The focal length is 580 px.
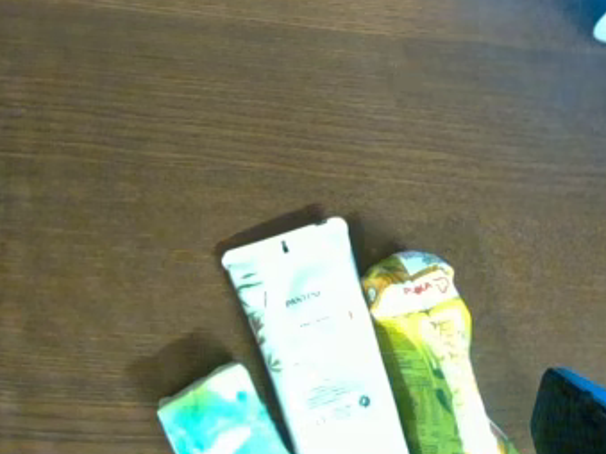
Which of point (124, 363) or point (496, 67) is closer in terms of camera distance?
point (124, 363)

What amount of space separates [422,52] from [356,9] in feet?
0.180

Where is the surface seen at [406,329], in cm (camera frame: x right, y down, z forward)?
(5.5, 5.5, 32.0)

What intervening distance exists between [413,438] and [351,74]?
23.0 centimetres

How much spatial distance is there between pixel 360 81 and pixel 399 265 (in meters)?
0.136

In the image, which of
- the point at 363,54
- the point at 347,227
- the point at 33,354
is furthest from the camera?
the point at 363,54

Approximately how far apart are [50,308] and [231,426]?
0.411 feet

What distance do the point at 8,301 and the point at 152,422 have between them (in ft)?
0.360

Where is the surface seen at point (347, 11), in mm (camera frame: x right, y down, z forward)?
(30, -150, 401)

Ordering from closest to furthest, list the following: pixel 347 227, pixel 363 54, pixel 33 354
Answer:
pixel 33 354, pixel 347 227, pixel 363 54

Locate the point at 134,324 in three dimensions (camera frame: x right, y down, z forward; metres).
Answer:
(-0.099, 0.057, 0.338)

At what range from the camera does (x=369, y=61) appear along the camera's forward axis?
39.6cm

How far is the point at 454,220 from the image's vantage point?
0.386 meters

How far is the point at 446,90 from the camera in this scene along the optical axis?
403mm

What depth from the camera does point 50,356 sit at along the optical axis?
32.6 centimetres

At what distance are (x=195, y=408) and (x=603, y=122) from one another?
0.334 metres

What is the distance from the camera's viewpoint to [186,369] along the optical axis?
33.8cm

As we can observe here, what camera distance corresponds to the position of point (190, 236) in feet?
1.158

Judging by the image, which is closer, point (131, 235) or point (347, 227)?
point (131, 235)

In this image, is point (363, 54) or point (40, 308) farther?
point (363, 54)

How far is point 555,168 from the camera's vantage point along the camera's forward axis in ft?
1.331

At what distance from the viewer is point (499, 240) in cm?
38.9

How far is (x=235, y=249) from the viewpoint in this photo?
34.5 centimetres
